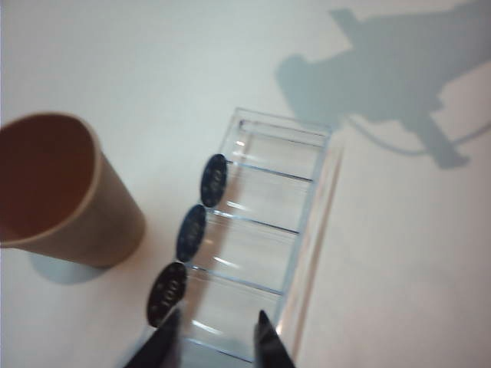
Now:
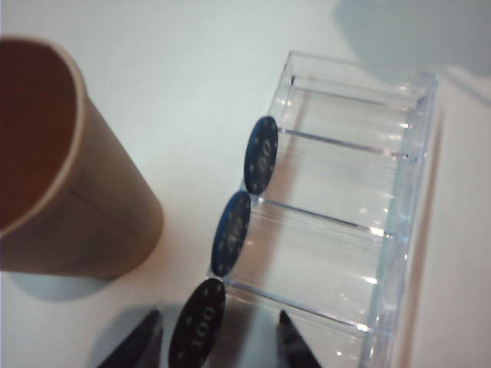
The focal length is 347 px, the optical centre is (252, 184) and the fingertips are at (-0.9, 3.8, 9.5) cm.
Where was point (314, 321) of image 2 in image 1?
[246, 291]
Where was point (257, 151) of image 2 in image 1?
[209, 177]
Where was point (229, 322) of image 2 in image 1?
[189, 294]
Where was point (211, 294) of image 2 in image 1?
[175, 272]
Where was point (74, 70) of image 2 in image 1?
[94, 136]
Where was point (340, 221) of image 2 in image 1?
[267, 225]
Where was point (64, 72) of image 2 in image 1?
[85, 134]
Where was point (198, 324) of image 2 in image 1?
[167, 291]
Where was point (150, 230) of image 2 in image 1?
[135, 231]
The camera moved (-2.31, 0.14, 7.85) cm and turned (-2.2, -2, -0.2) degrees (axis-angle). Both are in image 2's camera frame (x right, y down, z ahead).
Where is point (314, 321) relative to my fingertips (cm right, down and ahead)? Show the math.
Match in image 1: (246, 291)
Lens distortion: small
Corrected for the turn = (246, 291) rotated by (2.2, 2, 0.2) degrees = (258, 277)
Disparity in x = 258 - 314 = -56 px
Pixels from centre = 258 - 252 = 6 px
Depth = (focal length * move right - pixels from centre * move ahead) / disparity = (347 * (-2.31) - 6 * 7.85) / (-56) = (-801.57 - 47.1) / (-56) = -848.67 / (-56) = 15.2 cm
Right of the camera = (x - centre x) * depth / focal length = (314 - 252) * 15.2 / 347 = 2.7 cm
Down from the camera = (y - centre y) * depth / focal length = (321 - 184) * 15.2 / 347 = 6.0 cm
From the fingertips = (right, down, depth) - fingertips = (2.7, 6.0, 15.2) - (-0.9, 3.8, 9.5) = (3.6, 2.2, 5.7) cm
Between the fingers? no
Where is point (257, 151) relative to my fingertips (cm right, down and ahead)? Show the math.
Match in image 1: (209, 177)
Lens distortion: small
Corrected for the turn = (209, 177) rotated by (2.2, 2, 0.2) degrees = (221, 164)
Disparity in x = 221 - 257 = -36 px
Pixels from centre = 221 - 252 = -31 px
Depth = (focal length * move right - pixels from centre * move ahead) / disparity = (347 * (-2.31) - (-31) * 7.85) / (-36) = (-801.57 - (-243.35)) / (-36) = -558.22 / (-36) = 15.5 cm
Right of the camera = (x - centre x) * depth / focal length = (257 - 252) * 15.5 / 347 = 0.2 cm
Down from the camera = (y - centre y) * depth / focal length = (151 - 184) * 15.5 / 347 = -1.5 cm
From the fingertips = (right, down, depth) - fingertips = (0.2, -1.5, 15.5) - (-0.9, 3.8, 9.5) = (1.1, -5.3, 6.0) cm
Between the fingers? no
